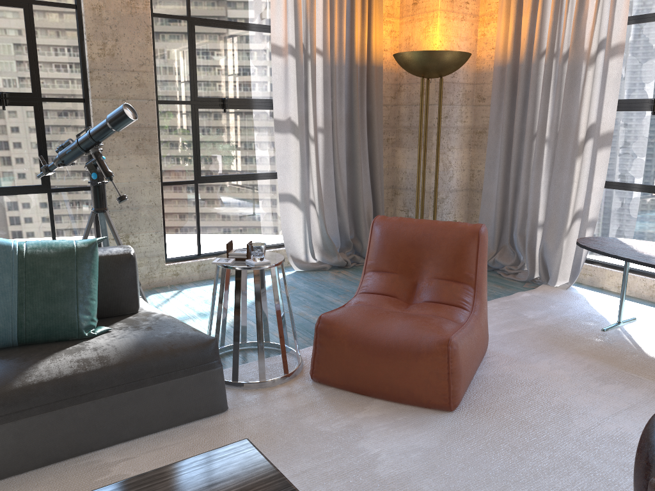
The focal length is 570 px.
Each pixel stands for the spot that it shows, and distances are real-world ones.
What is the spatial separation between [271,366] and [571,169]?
2788 mm

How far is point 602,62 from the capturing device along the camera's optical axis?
4227 millimetres

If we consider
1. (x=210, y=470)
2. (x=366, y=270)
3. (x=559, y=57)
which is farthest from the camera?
(x=559, y=57)

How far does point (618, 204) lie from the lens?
4.44 metres

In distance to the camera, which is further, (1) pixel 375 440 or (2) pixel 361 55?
(2) pixel 361 55

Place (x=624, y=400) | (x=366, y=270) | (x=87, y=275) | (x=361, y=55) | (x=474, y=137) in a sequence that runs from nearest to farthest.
(x=87, y=275) → (x=624, y=400) → (x=366, y=270) → (x=361, y=55) → (x=474, y=137)

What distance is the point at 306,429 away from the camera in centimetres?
246

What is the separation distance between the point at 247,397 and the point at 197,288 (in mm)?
1903

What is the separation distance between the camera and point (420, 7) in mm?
5128

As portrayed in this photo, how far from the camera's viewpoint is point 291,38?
4651 mm

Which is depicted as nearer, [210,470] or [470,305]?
[210,470]

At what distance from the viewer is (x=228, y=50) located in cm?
456

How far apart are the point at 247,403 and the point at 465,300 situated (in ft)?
4.07

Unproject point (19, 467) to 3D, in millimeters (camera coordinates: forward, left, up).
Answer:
(2127, 1155, -831)

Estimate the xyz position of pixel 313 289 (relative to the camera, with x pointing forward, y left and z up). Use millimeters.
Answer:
(4477, 114, -351)

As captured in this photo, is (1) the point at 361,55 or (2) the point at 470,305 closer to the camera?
(2) the point at 470,305

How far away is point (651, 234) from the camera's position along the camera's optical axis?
4253mm

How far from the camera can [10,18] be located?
3.70m

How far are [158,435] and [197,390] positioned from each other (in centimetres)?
24

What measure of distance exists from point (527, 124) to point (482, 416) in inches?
114

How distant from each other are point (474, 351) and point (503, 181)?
98.7 inches

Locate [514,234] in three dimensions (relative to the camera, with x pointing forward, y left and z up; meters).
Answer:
(4.95, -1.63, 0.10)

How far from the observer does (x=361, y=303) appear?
3.06m
